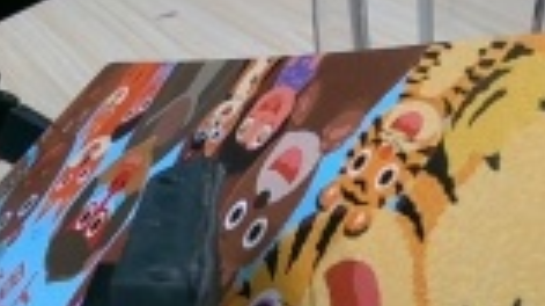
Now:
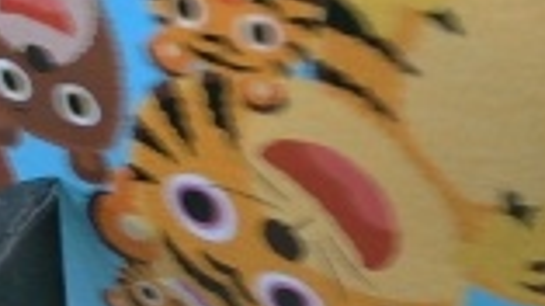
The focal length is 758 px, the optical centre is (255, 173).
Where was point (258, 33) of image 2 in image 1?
moved
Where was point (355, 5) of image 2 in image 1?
moved
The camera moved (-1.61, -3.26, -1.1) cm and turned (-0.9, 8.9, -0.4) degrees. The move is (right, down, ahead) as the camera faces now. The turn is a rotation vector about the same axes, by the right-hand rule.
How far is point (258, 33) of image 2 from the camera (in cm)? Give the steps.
In image 1: it moved, so can't triangulate
Estimated depth ≈ 7.2 cm
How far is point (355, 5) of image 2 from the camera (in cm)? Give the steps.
In image 1: it moved, so can't triangulate
Estimated depth ≈ 6.6 cm
